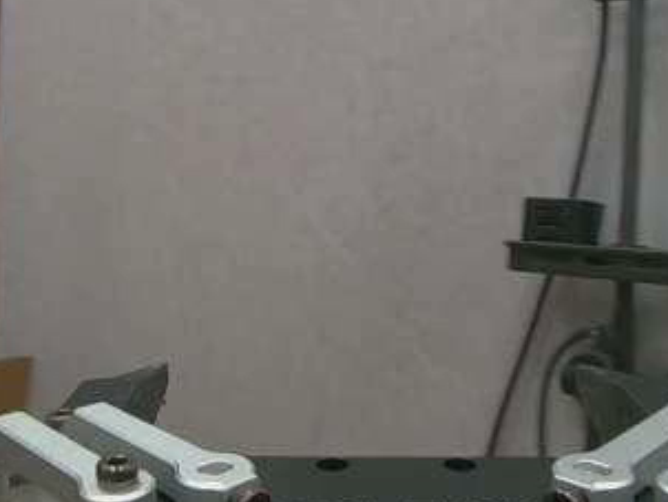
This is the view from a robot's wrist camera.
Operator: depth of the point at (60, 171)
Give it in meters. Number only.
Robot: 1.61
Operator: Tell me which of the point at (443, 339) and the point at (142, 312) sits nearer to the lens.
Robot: point at (443, 339)
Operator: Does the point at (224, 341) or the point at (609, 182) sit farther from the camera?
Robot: point at (224, 341)
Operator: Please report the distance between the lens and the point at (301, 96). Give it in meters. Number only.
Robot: 1.27
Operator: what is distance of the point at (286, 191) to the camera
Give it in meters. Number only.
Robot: 1.29
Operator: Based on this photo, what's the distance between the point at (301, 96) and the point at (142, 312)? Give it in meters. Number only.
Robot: 0.53
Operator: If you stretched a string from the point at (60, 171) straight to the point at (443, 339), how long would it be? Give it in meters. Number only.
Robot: 0.92
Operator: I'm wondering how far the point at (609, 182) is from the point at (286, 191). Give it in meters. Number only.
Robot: 0.53
